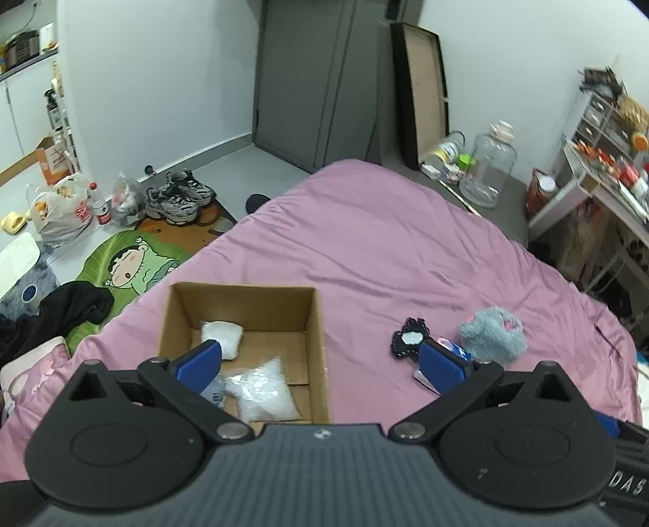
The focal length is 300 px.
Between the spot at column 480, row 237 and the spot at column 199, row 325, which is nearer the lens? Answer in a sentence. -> Of the spot at column 480, row 237 and the spot at column 199, row 325, the one nearer the lens is the spot at column 199, row 325.
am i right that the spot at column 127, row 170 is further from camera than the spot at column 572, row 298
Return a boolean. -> true
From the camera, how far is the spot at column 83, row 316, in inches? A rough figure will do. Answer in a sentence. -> From the lens, the spot at column 83, row 316 is about 29 inches away.
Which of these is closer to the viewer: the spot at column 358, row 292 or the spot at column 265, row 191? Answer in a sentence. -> Comparing the spot at column 358, row 292 with the spot at column 265, row 191, the nearer to the camera is the spot at column 358, row 292.
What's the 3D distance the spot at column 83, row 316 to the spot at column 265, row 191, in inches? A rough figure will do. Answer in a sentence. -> The distance from the spot at column 83, row 316 to the spot at column 265, row 191 is 36 inches.
